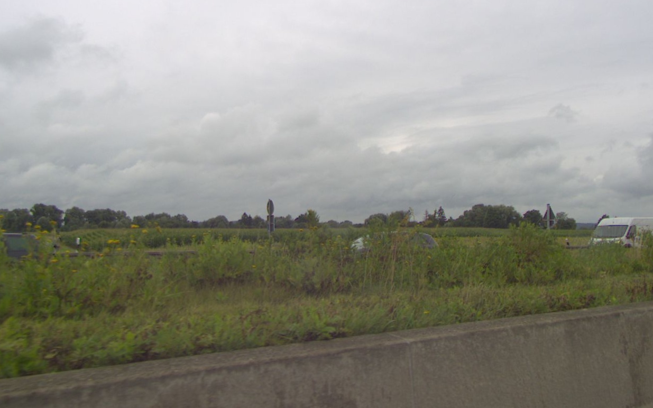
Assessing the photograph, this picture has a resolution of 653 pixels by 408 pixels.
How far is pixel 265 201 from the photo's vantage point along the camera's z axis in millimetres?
26762

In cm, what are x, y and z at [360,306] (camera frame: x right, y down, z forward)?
(19, 58, 306)

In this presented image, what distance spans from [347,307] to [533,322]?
110cm

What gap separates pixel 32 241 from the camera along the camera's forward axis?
4008 millimetres

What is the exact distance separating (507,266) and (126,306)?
4288 millimetres

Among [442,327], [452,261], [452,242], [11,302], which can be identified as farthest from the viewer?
[452,242]

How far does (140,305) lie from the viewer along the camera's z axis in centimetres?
346

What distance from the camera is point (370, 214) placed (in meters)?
5.97

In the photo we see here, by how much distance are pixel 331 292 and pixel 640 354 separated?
84.6 inches

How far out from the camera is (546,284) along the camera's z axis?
4997 mm

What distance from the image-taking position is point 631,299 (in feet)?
13.3

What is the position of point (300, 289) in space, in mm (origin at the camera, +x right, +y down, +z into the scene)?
(-221, 684, 4334)

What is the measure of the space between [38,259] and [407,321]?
2628 millimetres

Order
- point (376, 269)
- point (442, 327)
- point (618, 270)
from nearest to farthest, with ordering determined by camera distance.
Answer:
1. point (442, 327)
2. point (376, 269)
3. point (618, 270)

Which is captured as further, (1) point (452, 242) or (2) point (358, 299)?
(1) point (452, 242)

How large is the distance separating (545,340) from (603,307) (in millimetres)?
781

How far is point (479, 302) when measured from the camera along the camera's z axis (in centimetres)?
383

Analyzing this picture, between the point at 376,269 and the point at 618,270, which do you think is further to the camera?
the point at 618,270

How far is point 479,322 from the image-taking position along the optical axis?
298 centimetres

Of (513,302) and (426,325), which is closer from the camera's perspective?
(426,325)

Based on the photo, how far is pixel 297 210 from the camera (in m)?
5.33

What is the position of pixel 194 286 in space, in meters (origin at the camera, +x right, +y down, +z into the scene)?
(-1.11, 0.66, 4.28)

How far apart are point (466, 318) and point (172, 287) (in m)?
2.05
